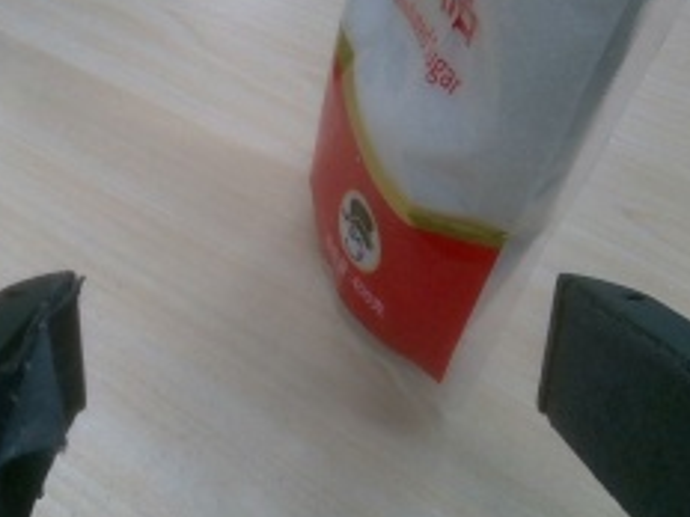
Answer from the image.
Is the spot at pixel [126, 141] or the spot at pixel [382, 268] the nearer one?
The spot at pixel [382, 268]
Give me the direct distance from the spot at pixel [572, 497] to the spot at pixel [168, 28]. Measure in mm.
Approximately 265 millimeters
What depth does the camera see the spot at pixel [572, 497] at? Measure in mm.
Approximately 183 millimeters
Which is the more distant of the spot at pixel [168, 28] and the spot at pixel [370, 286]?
The spot at pixel [168, 28]
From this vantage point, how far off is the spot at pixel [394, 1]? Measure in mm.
Approximately 158 millimeters
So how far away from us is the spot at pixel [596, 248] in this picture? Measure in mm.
Approximately 256 millimeters
